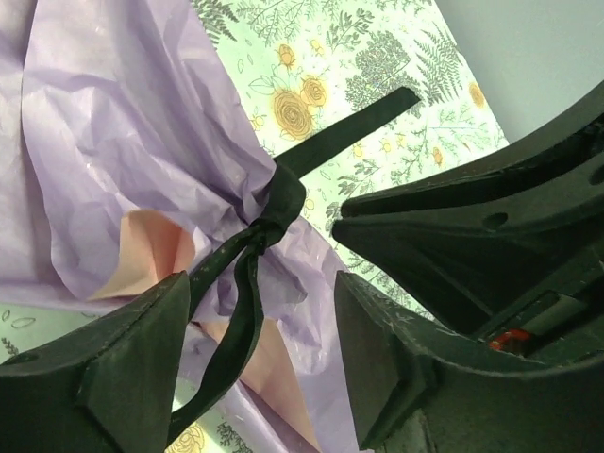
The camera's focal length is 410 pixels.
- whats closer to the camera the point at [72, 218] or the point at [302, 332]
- the point at [72, 218]
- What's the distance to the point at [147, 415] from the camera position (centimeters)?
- 9.3 centimeters
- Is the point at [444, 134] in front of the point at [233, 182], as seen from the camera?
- no
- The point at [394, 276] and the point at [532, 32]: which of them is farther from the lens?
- the point at [532, 32]
